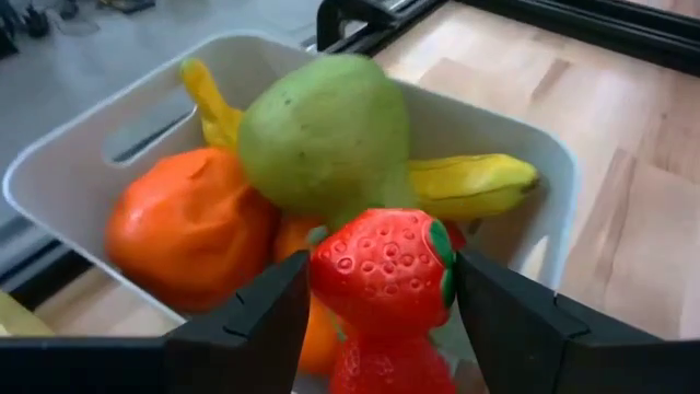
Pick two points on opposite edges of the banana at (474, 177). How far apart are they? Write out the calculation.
Actual size ≈ 2.9 cm
Edges: (472, 155), (478, 216)
Apparent size = √((478 - 472)² + (216 - 155)²) = 61 px
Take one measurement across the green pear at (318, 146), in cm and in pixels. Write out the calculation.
Actual size ≈ 6.8 cm
Edges: (244, 168), (408, 120)
Apparent size = √((408 - 244)² + (168 - 120)²) = 171 px
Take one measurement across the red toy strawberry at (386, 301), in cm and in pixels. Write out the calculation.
Actual size ≈ 3.5 cm
Edges: (324, 302), (452, 301)
Apparent size = √((452 - 324)² + (302 - 301)²) = 128 px
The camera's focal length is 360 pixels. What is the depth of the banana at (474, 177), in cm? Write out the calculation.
Distance = focal length × actual size / apparent size = 360 × 2.9 / 61 = 17.1 cm
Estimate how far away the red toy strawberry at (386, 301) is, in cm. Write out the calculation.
Distance = focal length × actual size / apparent size = 360 × 3.5 / 128 = 9.8 cm
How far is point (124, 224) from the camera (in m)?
0.142
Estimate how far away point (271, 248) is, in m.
0.169
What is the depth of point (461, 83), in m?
0.313
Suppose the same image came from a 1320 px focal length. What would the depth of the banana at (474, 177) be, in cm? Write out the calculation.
Distance = focal length × actual size / apparent size = 1320 × 2.9 / 61 = 62.8 cm
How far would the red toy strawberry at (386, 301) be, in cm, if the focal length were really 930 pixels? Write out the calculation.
Distance = focal length × actual size / apparent size = 930 × 3.5 / 128 = 25.4 cm
